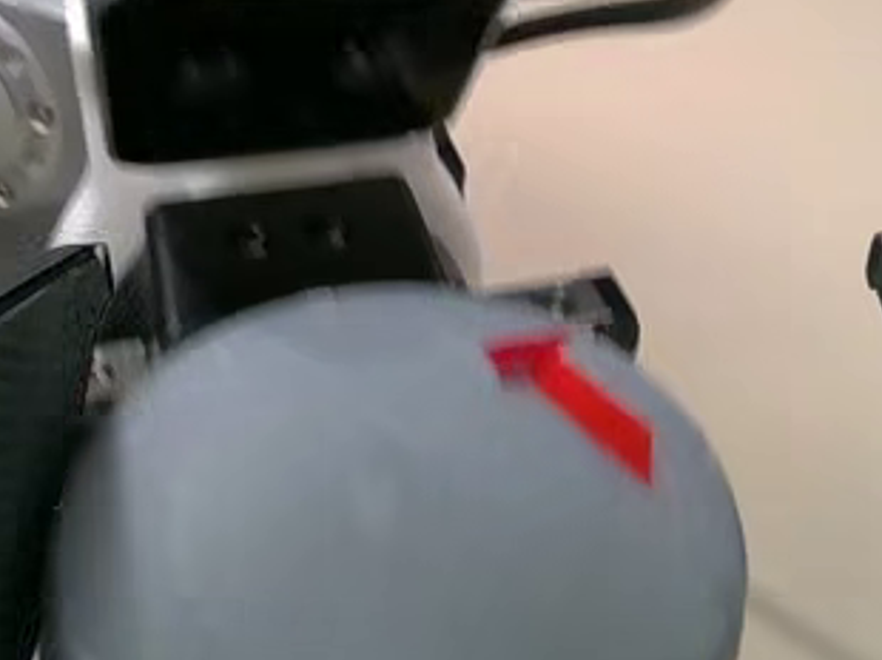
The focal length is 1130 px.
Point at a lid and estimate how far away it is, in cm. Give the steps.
Location: (396, 576)
Opposite edges: (52, 578), (744, 578)
Size in the image = 744 - 52 = 692 px
Real size ≈ 4.7 cm
Distance = focal length · real size / size in the image = 1130 · 4.7 / 692 = 7.7 cm
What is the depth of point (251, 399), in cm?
8.4
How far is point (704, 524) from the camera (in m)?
0.076
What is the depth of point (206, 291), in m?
0.130
